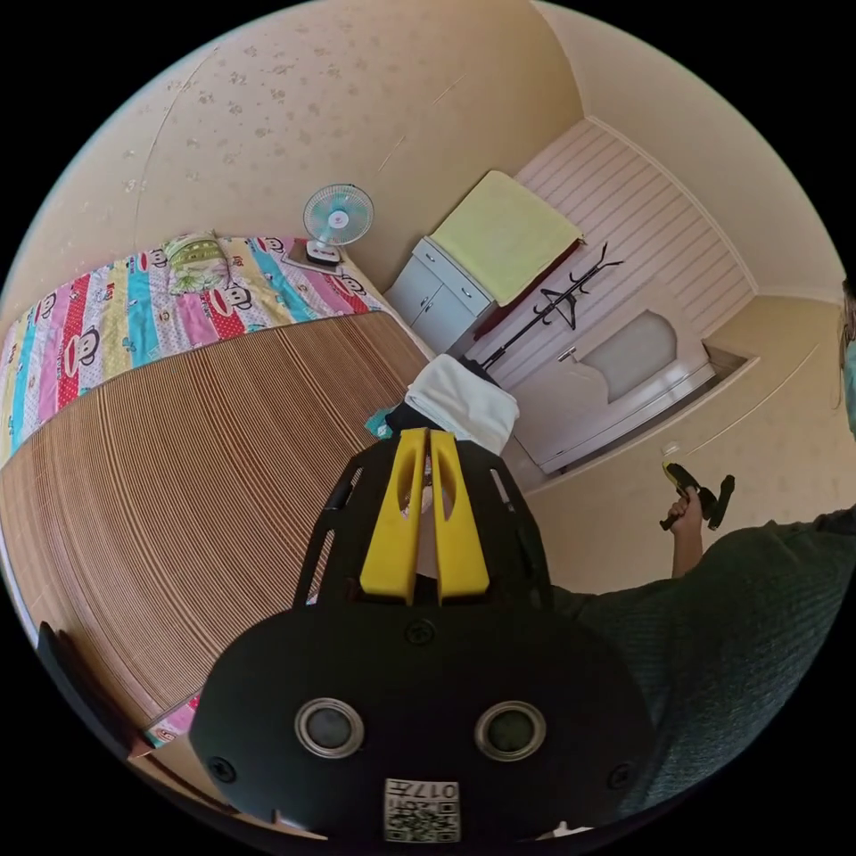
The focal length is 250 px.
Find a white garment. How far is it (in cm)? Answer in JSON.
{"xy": [465, 406], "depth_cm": 77.5}
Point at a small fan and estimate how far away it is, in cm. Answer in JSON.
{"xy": [349, 218], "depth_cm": 90.9}
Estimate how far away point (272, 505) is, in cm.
51.8
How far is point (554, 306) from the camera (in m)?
1.757
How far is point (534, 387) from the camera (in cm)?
224.9
